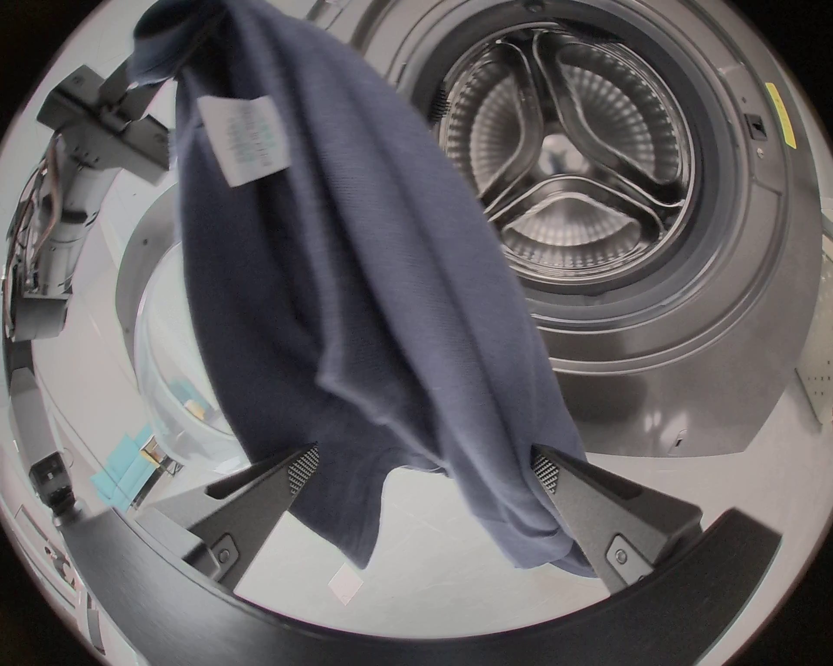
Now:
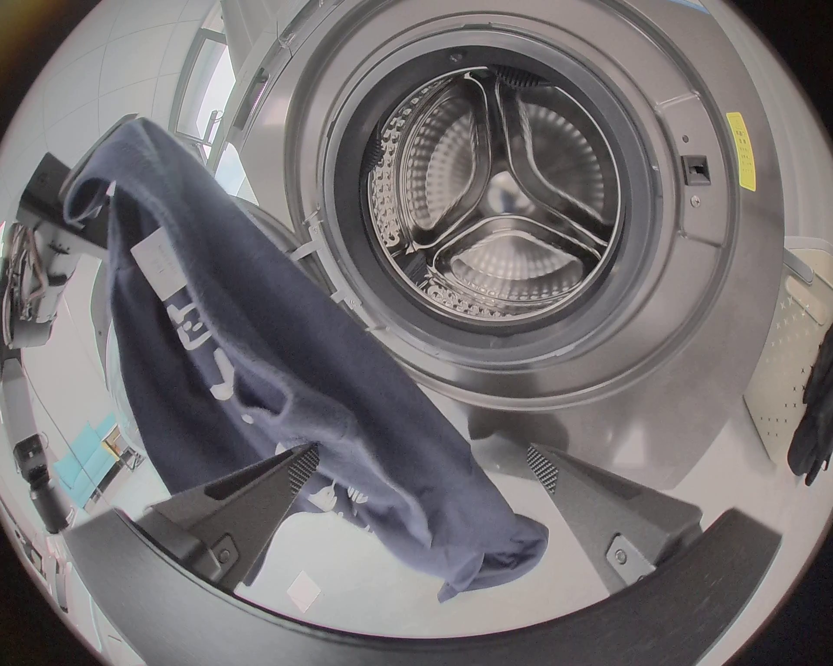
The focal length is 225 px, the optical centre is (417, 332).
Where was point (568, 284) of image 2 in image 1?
[623, 249]
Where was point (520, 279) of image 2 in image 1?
[577, 245]
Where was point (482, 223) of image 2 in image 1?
[539, 186]
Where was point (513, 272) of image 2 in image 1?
[569, 238]
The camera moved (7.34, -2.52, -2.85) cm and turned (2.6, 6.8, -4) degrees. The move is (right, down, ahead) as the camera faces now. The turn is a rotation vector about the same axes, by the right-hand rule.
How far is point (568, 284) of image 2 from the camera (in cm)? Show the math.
Same point in image 1: (623, 249)
Lens distortion: too large to triangulate
Depth by eye ≈ 40.1 cm
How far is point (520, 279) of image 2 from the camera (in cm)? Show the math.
Same point in image 1: (577, 245)
Lens distortion: too large to triangulate
Depth by eye ≈ 45.3 cm
